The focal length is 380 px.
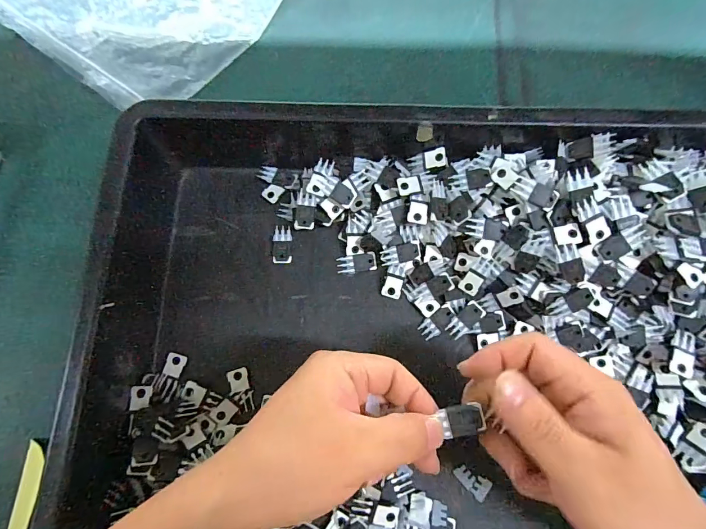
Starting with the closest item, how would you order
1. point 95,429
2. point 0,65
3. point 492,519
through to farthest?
1. point 95,429
2. point 492,519
3. point 0,65

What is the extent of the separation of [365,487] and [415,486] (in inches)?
1.50

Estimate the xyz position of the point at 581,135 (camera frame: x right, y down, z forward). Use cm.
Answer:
(17.7, -10.1, 29.6)

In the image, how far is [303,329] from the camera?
31.7 cm

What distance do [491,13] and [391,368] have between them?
0.403m

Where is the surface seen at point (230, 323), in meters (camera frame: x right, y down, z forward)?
(-0.102, 0.049, 0.319)

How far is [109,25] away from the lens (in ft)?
1.346

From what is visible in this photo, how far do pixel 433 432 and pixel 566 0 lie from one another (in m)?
0.471

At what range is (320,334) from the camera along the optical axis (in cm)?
31.7

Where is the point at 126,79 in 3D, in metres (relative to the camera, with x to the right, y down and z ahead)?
(-0.223, -0.182, 0.375)

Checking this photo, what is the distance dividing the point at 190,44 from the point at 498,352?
1.366ft

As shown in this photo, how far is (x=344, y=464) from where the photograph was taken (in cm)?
17.5

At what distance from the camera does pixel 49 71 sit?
0.395 meters

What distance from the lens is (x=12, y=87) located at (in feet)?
1.266

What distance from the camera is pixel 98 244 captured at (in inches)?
10.57

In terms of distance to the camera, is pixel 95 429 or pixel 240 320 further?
pixel 240 320

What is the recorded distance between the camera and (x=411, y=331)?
0.318 metres

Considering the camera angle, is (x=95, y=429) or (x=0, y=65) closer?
(x=95, y=429)

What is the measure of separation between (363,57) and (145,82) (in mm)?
220

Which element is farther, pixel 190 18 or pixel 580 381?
pixel 190 18

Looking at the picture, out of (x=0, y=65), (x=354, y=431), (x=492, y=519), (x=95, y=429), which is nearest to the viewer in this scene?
(x=354, y=431)

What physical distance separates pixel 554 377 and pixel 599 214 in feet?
0.467

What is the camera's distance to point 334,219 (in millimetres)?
329
